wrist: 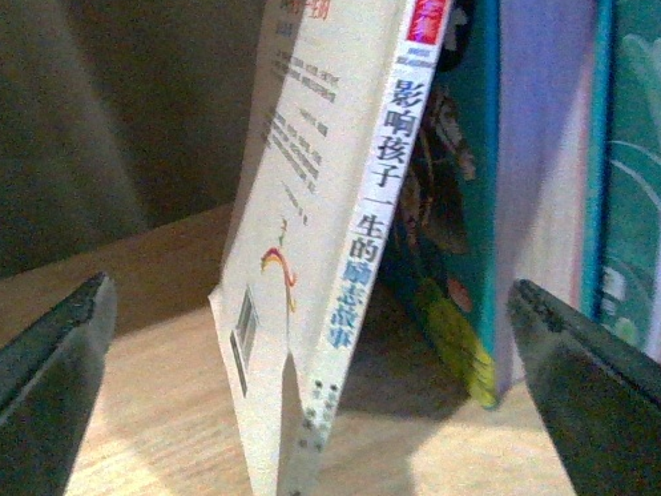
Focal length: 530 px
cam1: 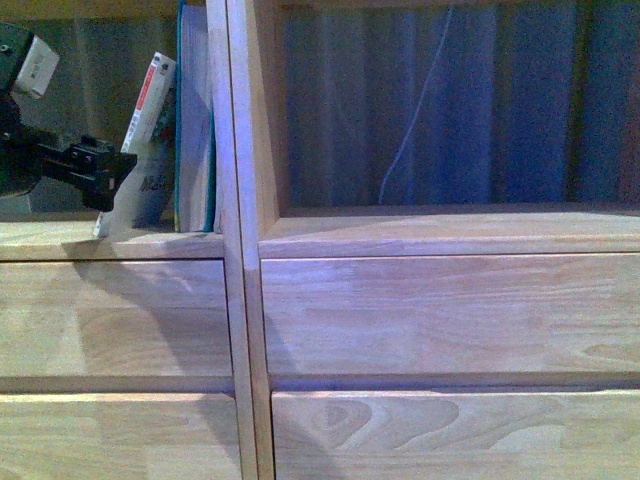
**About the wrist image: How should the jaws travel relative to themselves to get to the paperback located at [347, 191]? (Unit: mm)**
10 millimeters right, 9 millimeters up, 24 millimeters forward.

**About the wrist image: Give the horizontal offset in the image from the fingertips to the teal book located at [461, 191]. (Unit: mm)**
55 millimeters right.

